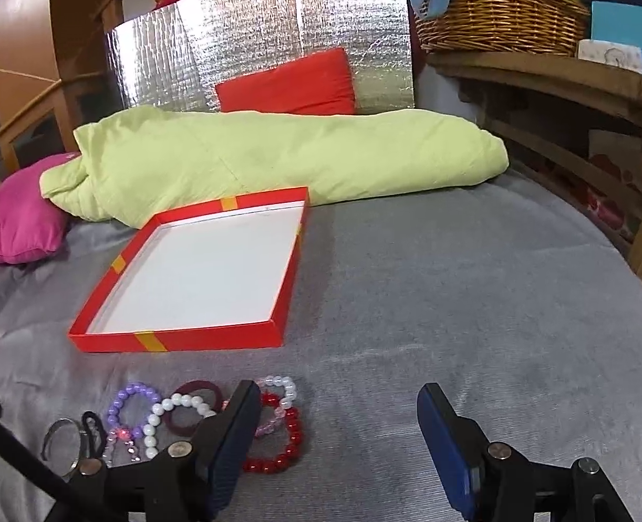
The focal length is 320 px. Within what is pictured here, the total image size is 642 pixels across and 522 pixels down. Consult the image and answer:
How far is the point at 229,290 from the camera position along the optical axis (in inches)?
12.91

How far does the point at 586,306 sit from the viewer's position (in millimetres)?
240

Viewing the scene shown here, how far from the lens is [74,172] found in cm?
48.9

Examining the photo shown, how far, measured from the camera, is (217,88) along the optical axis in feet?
3.009

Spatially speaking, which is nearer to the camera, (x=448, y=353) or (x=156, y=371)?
(x=448, y=353)

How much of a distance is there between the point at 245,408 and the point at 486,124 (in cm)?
115.9

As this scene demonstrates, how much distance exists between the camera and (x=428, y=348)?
9.35 inches

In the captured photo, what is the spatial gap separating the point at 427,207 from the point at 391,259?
141 millimetres

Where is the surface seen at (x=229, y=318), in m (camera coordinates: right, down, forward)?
(-0.086, 0.053, 0.291)

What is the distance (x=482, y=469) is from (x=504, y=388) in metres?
0.167

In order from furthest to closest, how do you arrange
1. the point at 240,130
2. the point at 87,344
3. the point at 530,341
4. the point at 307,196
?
the point at 240,130 → the point at 307,196 → the point at 87,344 → the point at 530,341

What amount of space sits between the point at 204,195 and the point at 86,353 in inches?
11.67

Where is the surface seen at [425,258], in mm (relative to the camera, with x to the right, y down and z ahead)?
(113, -4, 337)

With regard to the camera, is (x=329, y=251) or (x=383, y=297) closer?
(x=383, y=297)

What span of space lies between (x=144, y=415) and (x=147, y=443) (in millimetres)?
35

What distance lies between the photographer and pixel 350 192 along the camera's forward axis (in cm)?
46.5

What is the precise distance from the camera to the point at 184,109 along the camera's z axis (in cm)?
95.6

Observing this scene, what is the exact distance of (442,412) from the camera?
0.281 feet

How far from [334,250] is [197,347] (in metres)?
0.186

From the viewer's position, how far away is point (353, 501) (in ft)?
0.494

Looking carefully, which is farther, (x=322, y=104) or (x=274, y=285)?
(x=322, y=104)

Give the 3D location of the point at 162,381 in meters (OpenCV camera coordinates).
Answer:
(-0.141, 0.101, 0.245)

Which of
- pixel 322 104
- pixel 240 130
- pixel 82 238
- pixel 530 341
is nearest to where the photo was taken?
pixel 530 341
